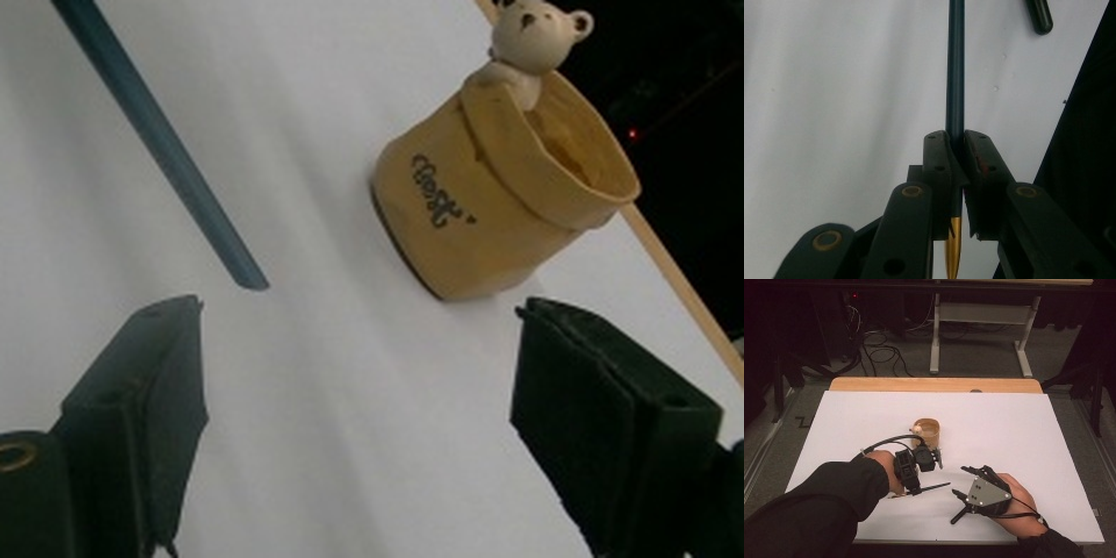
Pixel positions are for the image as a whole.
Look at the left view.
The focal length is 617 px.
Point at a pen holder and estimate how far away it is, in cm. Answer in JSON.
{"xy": [501, 193], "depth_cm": 22.5}
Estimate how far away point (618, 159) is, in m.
0.25
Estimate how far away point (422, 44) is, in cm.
40.1
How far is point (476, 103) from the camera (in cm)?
22.8
